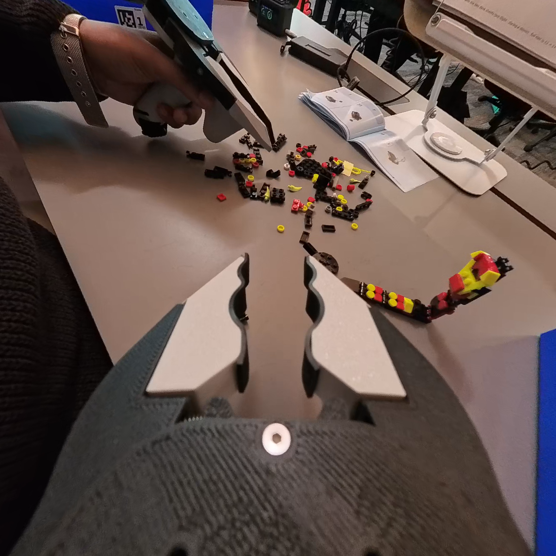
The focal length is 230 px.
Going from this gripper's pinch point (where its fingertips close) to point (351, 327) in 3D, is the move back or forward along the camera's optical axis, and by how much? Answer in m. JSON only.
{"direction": "back", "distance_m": 0.070}

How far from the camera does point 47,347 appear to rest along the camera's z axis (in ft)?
0.48

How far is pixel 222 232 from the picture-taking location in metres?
0.25

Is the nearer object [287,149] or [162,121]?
[162,121]

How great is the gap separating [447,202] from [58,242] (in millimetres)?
493

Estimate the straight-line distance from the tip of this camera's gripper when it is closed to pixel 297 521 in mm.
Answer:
126

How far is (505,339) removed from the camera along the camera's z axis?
251mm

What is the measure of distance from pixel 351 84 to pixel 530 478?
0.61 meters

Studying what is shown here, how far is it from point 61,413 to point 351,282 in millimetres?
244

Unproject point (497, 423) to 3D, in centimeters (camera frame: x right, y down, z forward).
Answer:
(19.1, 12.7, 20.4)

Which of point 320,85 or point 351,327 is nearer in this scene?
point 351,327

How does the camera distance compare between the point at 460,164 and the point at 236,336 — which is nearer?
the point at 236,336

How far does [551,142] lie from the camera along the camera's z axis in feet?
8.35

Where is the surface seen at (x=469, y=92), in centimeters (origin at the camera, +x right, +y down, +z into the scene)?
(207.6, -201.3, 253.2)

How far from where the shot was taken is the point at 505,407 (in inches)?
8.38

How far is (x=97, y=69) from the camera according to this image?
22.6 cm

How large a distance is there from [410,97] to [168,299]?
0.68 meters

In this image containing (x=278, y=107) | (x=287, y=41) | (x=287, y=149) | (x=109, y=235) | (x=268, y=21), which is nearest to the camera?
(x=109, y=235)

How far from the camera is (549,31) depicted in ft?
0.85

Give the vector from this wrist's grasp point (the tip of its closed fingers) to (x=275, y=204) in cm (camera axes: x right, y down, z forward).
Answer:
(-0.3, -7.5, 13.1)

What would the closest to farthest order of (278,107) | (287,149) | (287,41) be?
(287,149)
(278,107)
(287,41)

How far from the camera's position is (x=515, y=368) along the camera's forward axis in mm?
235

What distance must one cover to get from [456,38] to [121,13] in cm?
49.1

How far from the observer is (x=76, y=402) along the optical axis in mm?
159

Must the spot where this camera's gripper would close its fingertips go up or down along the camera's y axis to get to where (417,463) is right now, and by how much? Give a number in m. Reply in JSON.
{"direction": "down", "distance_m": 0.051}

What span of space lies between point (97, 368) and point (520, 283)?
18.51 inches

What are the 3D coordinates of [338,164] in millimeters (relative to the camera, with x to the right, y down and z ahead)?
(89, -169, 345)
